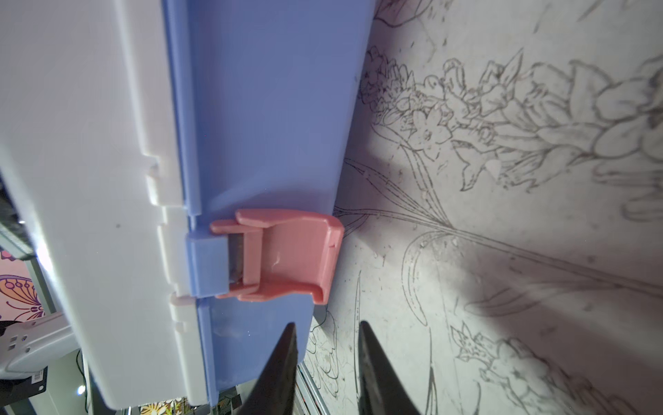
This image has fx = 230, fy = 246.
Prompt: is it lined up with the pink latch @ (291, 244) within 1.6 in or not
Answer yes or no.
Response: Yes.

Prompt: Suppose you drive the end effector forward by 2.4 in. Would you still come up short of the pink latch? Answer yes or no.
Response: No.

